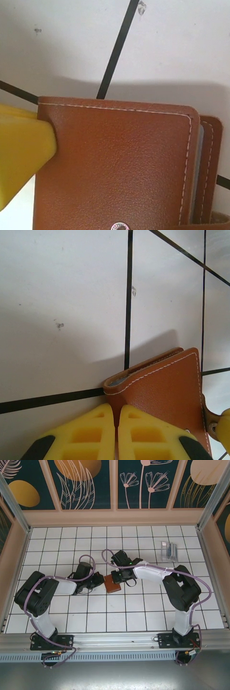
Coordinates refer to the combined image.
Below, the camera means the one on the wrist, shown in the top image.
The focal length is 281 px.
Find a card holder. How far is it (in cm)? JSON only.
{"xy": [112, 177], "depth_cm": 10.9}
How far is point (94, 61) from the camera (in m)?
0.128
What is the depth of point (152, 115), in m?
0.102
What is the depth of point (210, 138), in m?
0.109
